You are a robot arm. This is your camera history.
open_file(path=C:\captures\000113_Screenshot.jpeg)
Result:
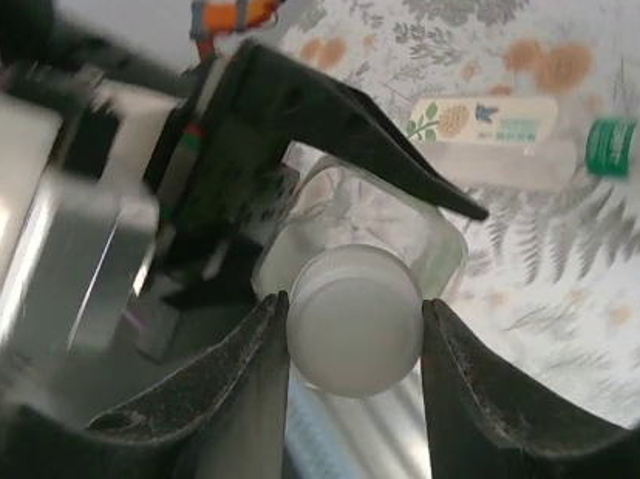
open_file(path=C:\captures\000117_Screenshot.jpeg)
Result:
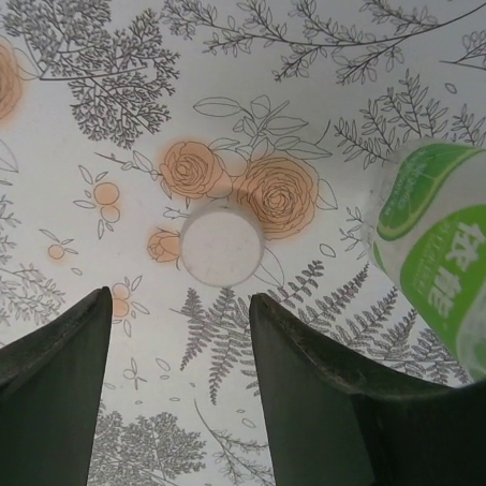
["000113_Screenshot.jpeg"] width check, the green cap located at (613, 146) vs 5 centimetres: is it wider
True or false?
False.
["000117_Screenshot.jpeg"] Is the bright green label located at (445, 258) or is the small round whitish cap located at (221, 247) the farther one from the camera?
The small round whitish cap, it's more distant.
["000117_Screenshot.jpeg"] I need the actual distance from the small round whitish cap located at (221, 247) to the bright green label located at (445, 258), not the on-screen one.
About 9.6 centimetres apart.
